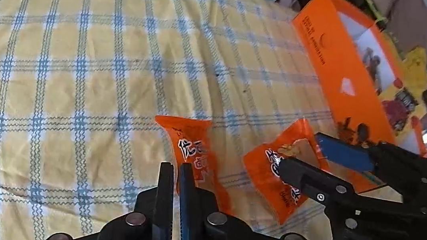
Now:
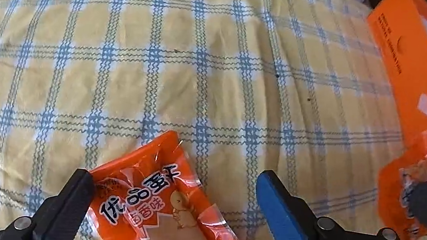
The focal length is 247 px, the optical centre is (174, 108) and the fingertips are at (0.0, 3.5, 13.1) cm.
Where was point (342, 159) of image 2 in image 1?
[278, 134]
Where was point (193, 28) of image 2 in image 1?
[148, 41]
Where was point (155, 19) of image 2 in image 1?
[117, 35]
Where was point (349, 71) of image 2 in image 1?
[278, 66]
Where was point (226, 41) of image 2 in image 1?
[175, 50]
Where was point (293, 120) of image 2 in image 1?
[235, 108]
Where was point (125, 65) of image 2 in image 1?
[97, 74]
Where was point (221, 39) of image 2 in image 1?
[171, 49]
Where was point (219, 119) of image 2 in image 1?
[175, 111]
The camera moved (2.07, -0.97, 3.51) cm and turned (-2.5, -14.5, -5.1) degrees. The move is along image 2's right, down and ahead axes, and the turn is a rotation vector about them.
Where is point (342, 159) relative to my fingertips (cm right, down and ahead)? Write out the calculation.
In image 1: (278, 134)
Lens distortion: too large to triangulate
Depth ~ 14.3 cm
Right of the camera ~ 11.9 cm
Down from the camera ~ 3.6 cm
Offset = (right, down, depth) - fingertips = (11.9, 3.6, 14.3) - (0.0, 3.5, 13.1) = (11.9, 0.1, 1.2) cm
Between the fingers? no
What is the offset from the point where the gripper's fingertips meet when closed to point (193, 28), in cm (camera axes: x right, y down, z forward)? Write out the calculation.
In image 1: (148, 41)
Lens distortion: too large to triangulate
Depth ~ 15.9 cm
Right of the camera ~ 1.3 cm
Down from the camera ~ -5.3 cm
Offset = (right, down, depth) - fingertips = (1.3, -5.3, 15.9) - (0.0, 3.5, 13.1) = (1.3, -8.8, 2.8) cm
Between the fingers? no
